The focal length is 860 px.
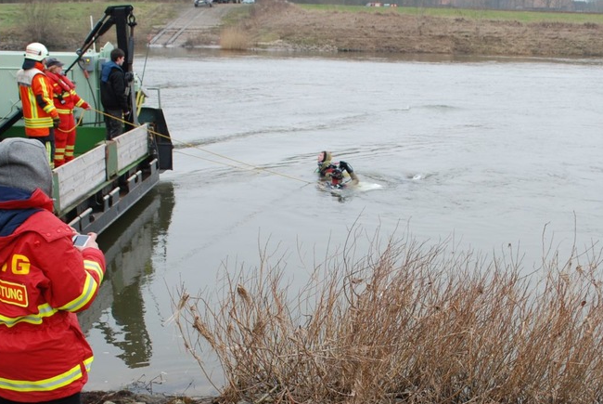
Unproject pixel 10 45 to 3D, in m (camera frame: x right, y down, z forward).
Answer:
(-14.96, -8.00, 45.29)

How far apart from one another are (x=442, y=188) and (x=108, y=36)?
29249 millimetres

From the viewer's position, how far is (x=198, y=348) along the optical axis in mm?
7591

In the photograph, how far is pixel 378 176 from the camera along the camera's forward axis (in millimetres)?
16696

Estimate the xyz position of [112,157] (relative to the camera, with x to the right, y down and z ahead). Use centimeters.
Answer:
(-256, -60, 1181)

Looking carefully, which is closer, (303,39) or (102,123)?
(102,123)

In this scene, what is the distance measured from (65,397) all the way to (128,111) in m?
10.4

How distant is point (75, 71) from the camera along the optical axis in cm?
1392

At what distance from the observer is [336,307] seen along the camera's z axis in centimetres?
653

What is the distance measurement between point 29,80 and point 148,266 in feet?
8.75

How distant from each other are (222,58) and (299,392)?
38994mm

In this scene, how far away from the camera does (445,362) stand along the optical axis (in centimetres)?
593

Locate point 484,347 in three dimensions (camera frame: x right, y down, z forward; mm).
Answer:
(1283, 1020, 5908)

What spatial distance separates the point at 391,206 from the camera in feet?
46.9

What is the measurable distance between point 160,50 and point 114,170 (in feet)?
123

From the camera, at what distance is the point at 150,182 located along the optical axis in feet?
45.8

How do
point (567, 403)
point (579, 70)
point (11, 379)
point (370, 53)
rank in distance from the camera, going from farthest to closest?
point (370, 53), point (579, 70), point (567, 403), point (11, 379)

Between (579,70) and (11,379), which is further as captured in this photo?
(579,70)

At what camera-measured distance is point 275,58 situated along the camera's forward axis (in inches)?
1788

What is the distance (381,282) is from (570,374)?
1.45 m

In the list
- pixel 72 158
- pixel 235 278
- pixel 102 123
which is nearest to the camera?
pixel 235 278

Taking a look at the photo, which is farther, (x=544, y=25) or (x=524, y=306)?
(x=544, y=25)

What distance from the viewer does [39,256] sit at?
3268mm
